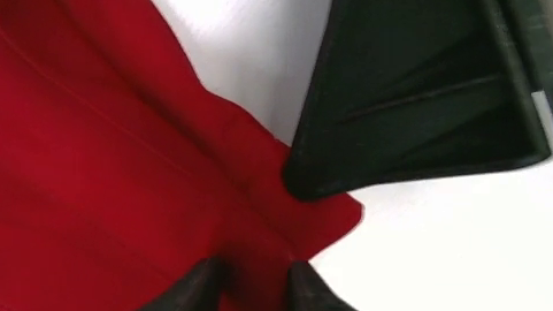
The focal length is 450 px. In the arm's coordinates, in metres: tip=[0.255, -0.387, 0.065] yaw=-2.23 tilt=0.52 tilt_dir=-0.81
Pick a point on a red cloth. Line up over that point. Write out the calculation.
Red cloth: at (76, 171)
Where the gripper would land: (252, 243)
Offset right in the picture ≈ -0.064 m
Offset up in the picture ≈ 0.026 m
Picture right, in the arm's axes = (cos(yaw), sin(yaw)) = (cos(-2.23), sin(-2.23)) = (-0.612, -0.790)
Picture up, in the arm's axes = (-sin(yaw), cos(yaw)) = (0.790, -0.612)
Move = offset right × picture right + offset up × picture up = -0.064 × (-0.612, -0.790) + 0.026 × (0.790, -0.612) = (0.060, 0.035) m
Goal = tip + move = (0.255, -0.387) + (0.060, 0.035) = (0.315, -0.352) m
Length of the move = √(0.060² + 0.035²) = 0.069 m
Lined up already (within 0.02 m)? 0.069 ≥ 0.02, so no
